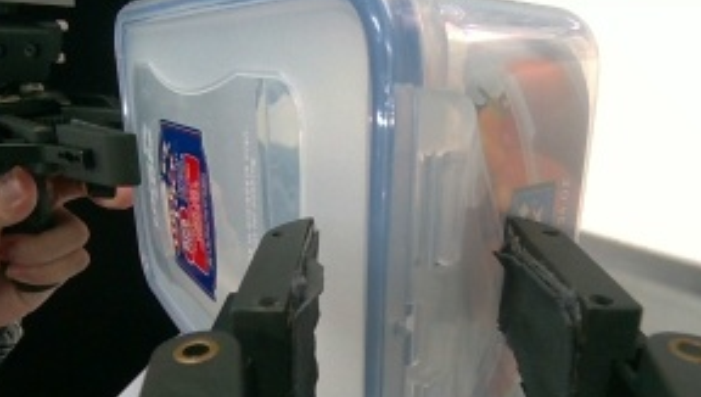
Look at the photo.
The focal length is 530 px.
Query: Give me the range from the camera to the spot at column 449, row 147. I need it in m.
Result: 0.086 metres.
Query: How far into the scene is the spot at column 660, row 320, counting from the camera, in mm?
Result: The spot at column 660, row 320 sits about 317 millimetres away.
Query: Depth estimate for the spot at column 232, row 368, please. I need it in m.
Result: Approximately 0.063 metres.
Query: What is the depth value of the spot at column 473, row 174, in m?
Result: Estimated at 0.092 metres.
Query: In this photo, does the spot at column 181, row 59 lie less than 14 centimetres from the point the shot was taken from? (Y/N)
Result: N
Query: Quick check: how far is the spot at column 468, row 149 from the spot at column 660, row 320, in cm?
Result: My estimate is 29.8 centimetres.
